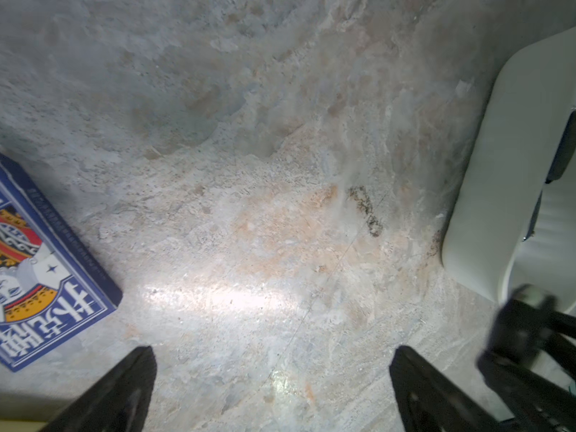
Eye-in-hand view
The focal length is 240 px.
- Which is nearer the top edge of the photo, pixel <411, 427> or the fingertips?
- The fingertips.
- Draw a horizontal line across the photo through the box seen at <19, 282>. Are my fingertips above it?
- No.
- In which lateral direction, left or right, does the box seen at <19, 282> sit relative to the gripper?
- Left!
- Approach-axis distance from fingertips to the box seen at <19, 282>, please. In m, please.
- Roughly 0.034 meters.
